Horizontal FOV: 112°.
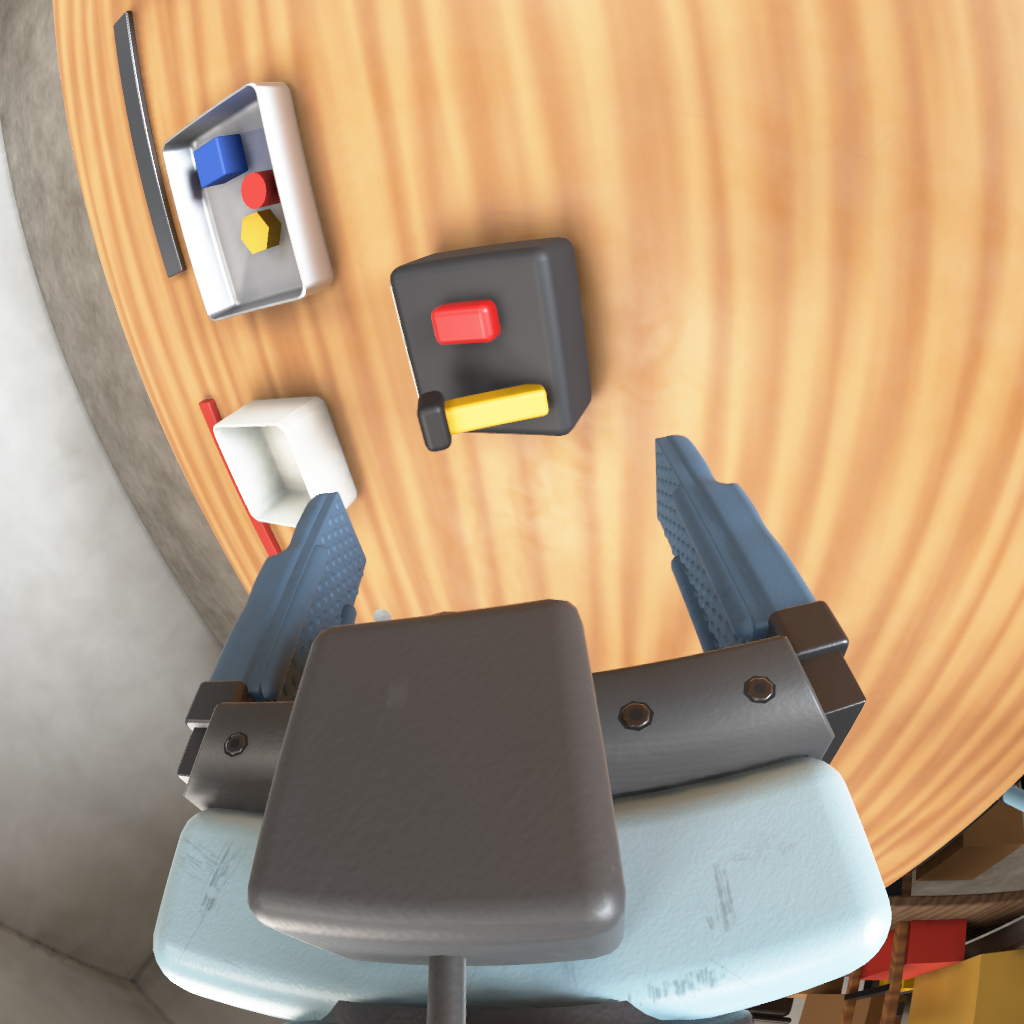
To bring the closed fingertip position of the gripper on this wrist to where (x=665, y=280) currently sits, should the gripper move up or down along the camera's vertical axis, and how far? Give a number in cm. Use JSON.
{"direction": "up", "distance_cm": 12.9}

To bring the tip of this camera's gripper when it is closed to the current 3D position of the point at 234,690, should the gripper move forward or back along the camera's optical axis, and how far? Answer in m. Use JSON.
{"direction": "back", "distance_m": 0.068}

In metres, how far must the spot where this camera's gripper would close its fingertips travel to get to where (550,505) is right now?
0.245

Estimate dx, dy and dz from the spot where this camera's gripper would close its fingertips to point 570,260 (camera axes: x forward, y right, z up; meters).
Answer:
(0.111, 0.036, 0.137)

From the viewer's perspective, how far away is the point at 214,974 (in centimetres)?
3.9

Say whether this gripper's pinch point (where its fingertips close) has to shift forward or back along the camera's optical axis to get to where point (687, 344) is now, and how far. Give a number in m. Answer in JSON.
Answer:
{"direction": "forward", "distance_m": 0.129}

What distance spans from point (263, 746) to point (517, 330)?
242 millimetres

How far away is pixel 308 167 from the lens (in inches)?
11.88

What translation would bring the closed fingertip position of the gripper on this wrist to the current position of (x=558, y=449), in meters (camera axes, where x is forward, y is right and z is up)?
(0.210, 0.036, 0.041)

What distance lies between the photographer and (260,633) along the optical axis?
104mm

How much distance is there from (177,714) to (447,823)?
471.4 cm

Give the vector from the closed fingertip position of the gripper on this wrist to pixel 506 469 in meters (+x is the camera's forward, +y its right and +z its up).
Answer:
(0.239, -0.001, 0.029)

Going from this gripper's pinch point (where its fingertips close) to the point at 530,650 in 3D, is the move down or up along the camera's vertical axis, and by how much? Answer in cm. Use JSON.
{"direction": "down", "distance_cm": 1.6}

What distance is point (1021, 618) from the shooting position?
0.894 feet

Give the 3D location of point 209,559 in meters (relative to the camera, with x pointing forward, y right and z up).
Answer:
(2.964, -1.932, -0.303)

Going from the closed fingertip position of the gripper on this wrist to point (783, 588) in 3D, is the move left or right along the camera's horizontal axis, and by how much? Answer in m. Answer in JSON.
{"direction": "right", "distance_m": 0.055}

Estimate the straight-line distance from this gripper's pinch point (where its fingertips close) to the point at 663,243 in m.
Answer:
0.198

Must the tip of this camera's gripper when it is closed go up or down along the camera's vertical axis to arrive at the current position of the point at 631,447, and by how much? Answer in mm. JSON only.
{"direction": "up", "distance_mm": 40}

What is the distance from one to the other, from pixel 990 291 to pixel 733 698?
0.302 meters

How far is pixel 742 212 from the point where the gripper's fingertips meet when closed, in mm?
214
